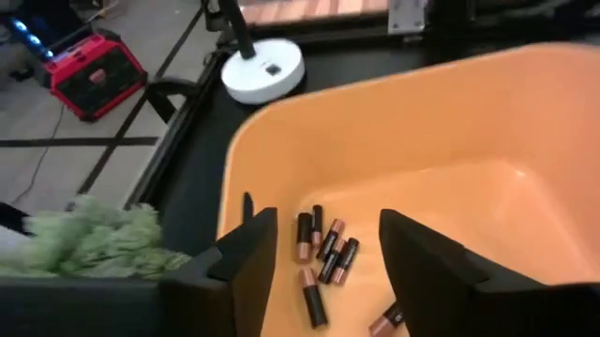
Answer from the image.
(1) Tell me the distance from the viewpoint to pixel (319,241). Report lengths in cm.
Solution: About 30 cm from the camera.
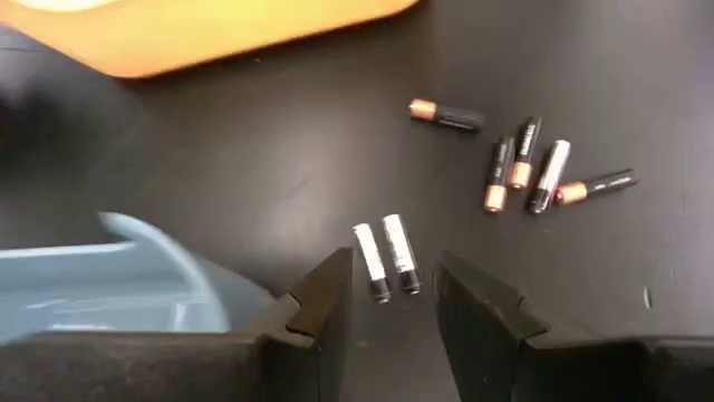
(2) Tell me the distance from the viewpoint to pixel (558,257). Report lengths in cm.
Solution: About 20 cm from the camera.
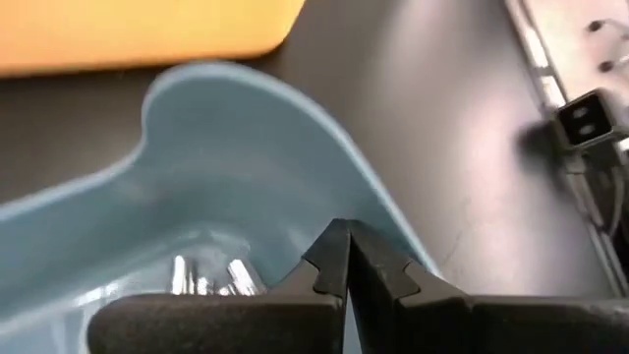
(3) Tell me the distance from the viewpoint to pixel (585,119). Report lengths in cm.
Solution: About 33 cm from the camera.
